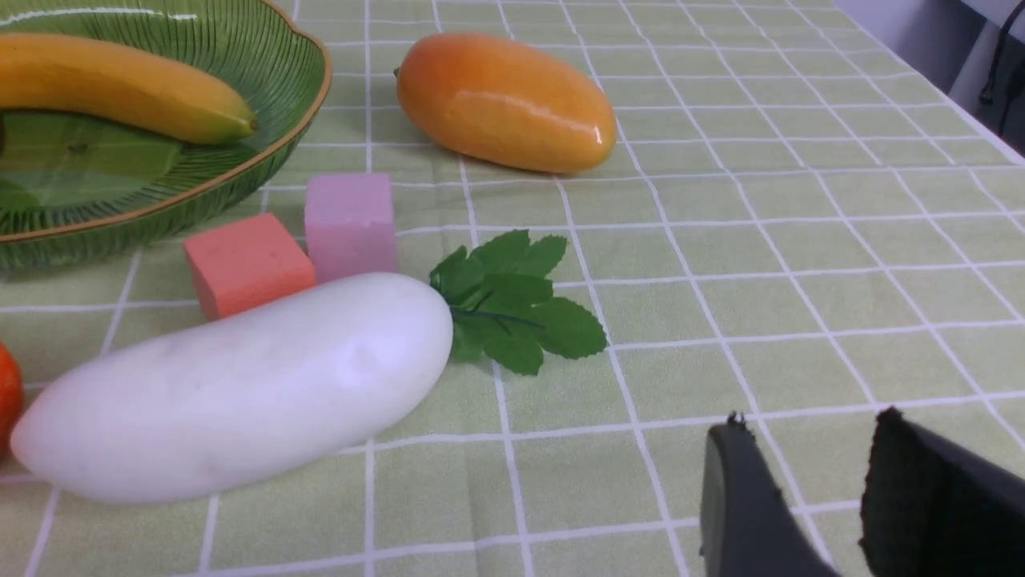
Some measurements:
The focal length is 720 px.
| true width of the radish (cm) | 4.9 |
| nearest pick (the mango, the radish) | radish |
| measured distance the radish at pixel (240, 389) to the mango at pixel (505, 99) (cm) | 20.7 |
